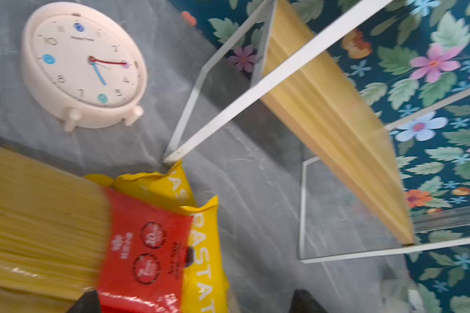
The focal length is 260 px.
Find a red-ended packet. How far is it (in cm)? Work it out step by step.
Location: (139, 286)
Endpoints: (106, 252), (185, 260)
Size in pixels = sqrt((185 - 106)^2 + (260 - 252)^2) = 79 px
Physical size ≈ 6.4 cm
Depth = focal length * physical size / size in pixels = 260 * 6.4 / 79 = 21.1 cm
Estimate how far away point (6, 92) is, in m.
0.246
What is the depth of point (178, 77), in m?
0.405
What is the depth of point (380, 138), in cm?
38.9
